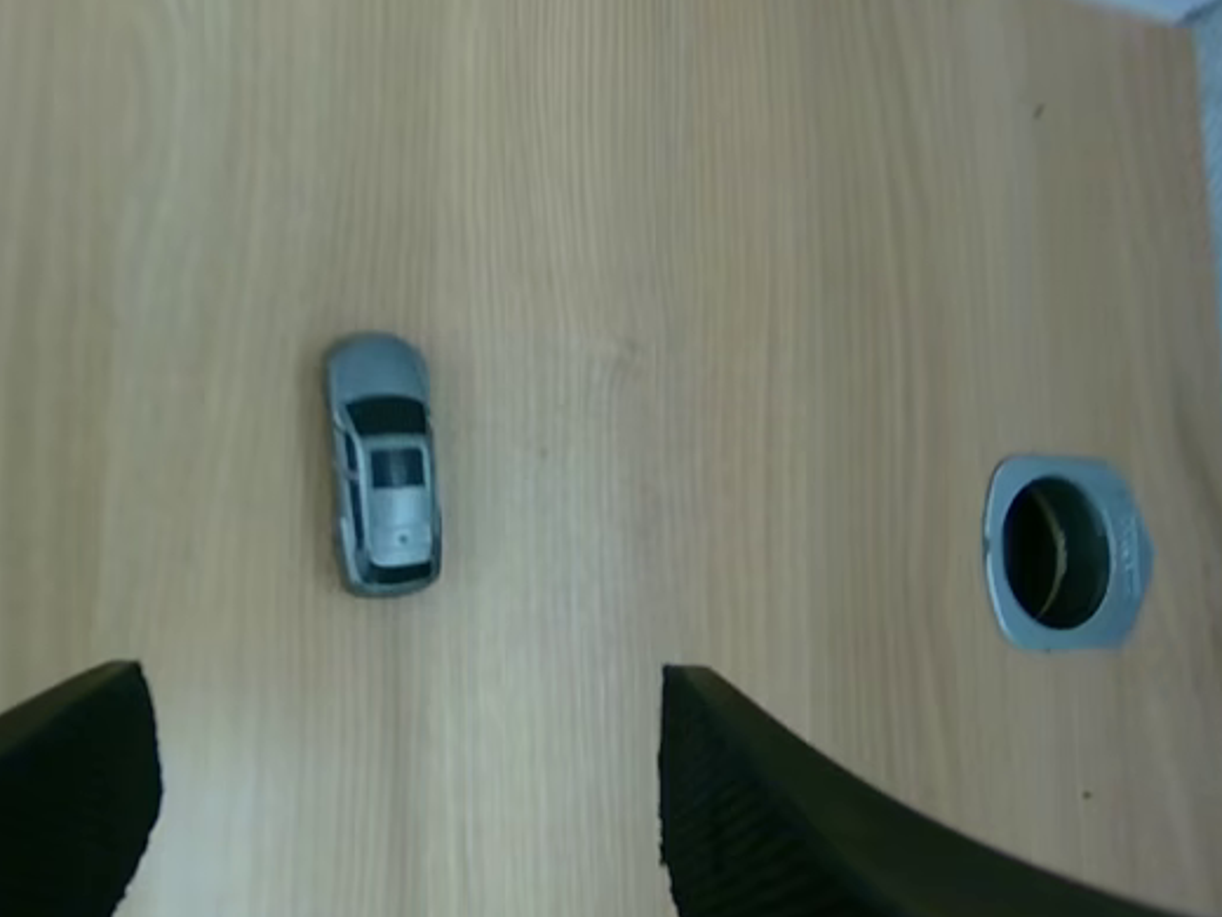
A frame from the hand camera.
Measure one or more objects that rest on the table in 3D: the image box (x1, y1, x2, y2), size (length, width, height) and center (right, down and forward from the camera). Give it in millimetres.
silver toy car: [324, 334, 442, 597], [65, 25, 22], [-60, 2, 231] mm

